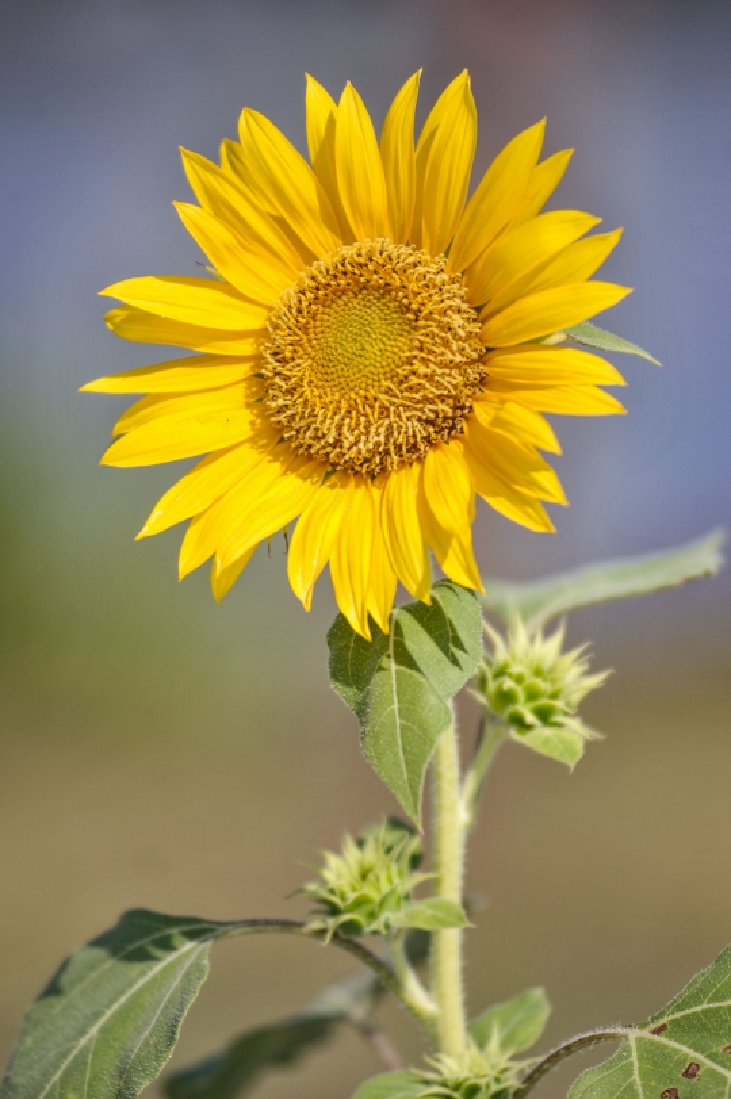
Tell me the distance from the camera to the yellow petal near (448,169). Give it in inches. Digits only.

15.9

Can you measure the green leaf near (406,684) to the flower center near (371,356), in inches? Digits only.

4.1

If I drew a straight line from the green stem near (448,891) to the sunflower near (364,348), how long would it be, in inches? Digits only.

6.0

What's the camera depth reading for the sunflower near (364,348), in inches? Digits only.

17.2

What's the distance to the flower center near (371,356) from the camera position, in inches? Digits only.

17.1

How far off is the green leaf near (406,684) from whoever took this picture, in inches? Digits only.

14.8

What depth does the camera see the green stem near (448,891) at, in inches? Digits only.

17.0

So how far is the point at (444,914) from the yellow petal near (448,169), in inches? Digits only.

7.7

